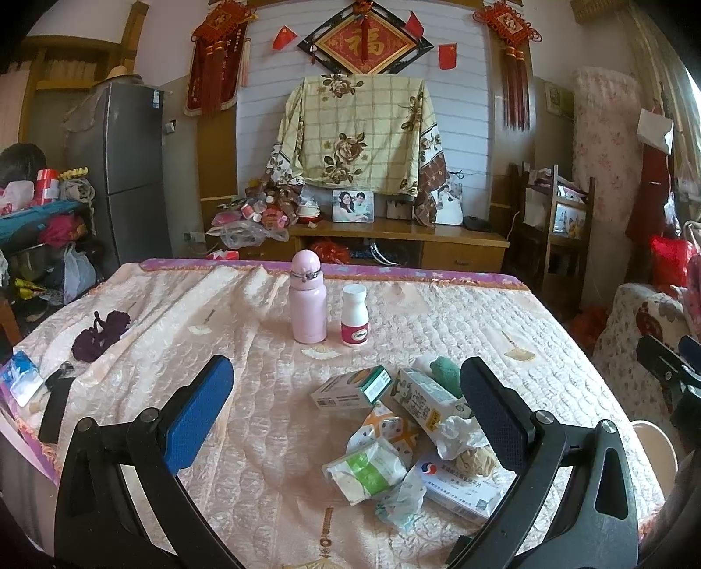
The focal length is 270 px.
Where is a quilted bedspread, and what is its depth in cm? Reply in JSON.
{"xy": [256, 482], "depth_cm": 23.4}
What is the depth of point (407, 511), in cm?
17.9
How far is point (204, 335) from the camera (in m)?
0.491
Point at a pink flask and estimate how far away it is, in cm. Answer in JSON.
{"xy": [307, 289], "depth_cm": 44.4}
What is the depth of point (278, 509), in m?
0.206
